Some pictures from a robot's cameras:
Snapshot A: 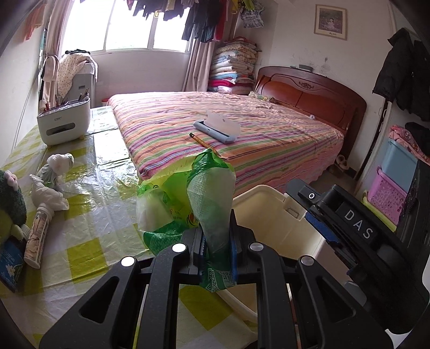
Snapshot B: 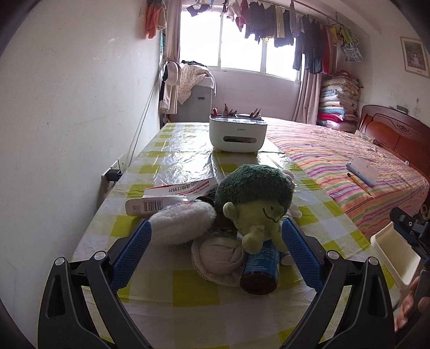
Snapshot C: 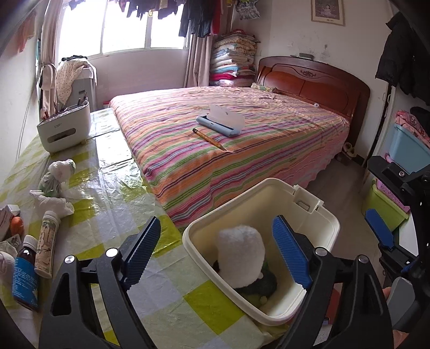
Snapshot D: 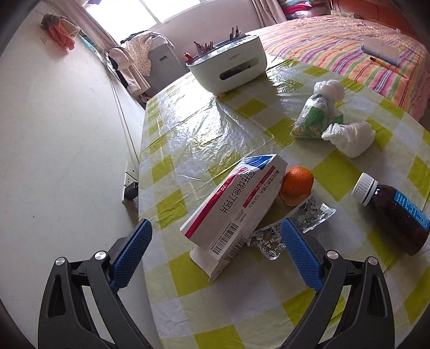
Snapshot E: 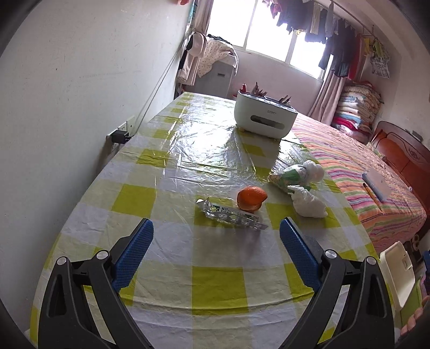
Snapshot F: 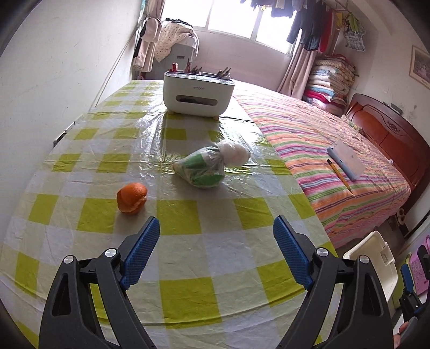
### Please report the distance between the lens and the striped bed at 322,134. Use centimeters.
~66 centimeters

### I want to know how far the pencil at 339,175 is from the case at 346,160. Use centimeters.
~11 centimeters

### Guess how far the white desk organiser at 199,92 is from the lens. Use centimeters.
~40 centimeters

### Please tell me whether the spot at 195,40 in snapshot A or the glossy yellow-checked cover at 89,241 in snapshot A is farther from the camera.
The spot at 195,40 in snapshot A

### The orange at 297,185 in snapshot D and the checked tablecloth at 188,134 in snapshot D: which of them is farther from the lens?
The checked tablecloth

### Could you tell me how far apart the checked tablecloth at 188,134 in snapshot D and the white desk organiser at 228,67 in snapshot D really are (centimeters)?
~19 centimeters

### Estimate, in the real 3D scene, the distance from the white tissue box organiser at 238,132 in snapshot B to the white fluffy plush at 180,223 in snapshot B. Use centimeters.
~41 centimeters

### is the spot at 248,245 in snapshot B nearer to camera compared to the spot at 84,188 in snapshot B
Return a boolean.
True

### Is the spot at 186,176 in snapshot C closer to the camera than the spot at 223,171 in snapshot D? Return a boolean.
False

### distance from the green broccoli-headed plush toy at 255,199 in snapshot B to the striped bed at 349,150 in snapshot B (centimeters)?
~106 centimeters

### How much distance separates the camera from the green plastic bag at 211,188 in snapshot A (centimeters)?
~9 centimeters

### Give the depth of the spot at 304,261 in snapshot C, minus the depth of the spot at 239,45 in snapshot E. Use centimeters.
-189 centimeters

